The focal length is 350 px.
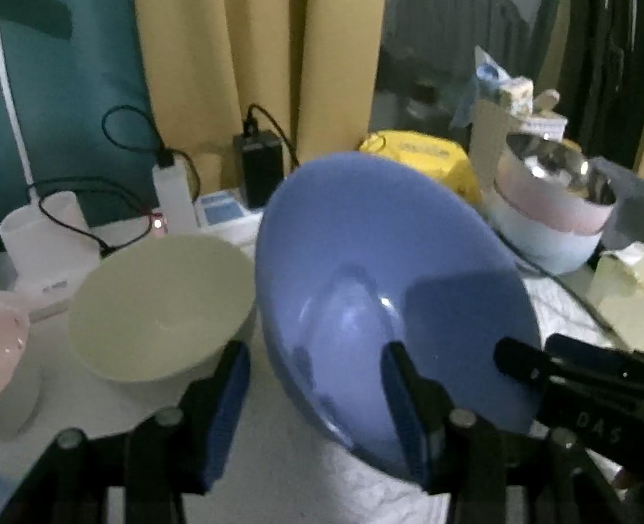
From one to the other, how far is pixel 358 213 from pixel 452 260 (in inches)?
2.71

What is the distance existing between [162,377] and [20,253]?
23.6 centimetres

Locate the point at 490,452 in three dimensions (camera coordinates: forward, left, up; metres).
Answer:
(0.062, -0.037, -0.041)

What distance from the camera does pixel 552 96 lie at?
0.337 metres

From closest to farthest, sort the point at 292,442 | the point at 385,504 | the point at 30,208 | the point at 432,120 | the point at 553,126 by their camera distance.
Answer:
the point at 385,504 < the point at 292,442 < the point at 30,208 < the point at 553,126 < the point at 432,120

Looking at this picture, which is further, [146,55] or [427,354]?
[146,55]

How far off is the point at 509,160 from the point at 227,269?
23.5 cm

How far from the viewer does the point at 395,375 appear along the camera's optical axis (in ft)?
0.328

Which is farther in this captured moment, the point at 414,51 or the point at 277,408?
the point at 414,51

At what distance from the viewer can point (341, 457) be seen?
17.5cm

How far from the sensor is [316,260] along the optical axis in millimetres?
210

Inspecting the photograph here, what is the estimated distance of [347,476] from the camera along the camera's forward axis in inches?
6.52

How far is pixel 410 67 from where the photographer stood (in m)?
0.604

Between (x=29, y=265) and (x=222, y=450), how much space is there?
304mm

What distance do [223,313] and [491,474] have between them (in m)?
0.208

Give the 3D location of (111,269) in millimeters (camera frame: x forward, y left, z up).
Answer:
(204, 140, -5)

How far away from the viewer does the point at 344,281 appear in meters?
0.224

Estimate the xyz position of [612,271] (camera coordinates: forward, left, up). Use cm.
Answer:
(22.4, -25.0, -0.8)

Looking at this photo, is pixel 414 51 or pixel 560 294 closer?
pixel 560 294

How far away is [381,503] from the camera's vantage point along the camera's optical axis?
152 mm

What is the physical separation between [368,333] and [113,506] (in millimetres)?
190

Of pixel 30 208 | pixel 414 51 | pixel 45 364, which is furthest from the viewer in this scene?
pixel 414 51

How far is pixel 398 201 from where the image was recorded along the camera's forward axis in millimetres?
218
